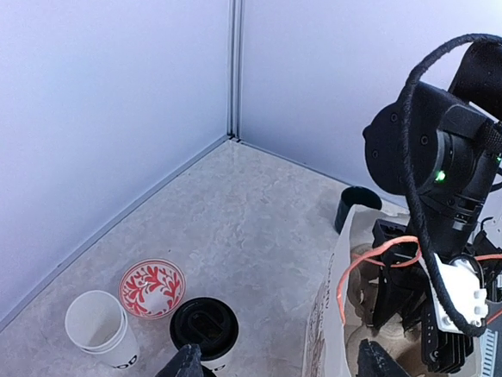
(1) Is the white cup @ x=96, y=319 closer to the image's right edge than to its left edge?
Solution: no
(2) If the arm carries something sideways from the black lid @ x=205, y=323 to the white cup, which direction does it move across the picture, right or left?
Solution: left
